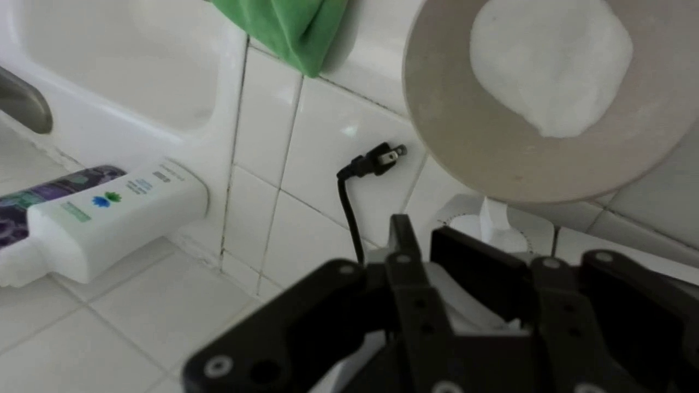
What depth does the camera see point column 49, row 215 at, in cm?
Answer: 31.5
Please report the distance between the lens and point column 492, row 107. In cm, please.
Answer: 23.3
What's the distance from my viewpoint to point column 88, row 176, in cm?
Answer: 45.2
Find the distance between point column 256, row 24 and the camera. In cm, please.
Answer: 28.8
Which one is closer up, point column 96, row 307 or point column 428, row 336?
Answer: point column 428, row 336
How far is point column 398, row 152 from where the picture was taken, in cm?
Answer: 28.0
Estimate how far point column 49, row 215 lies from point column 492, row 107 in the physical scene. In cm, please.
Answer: 33.5
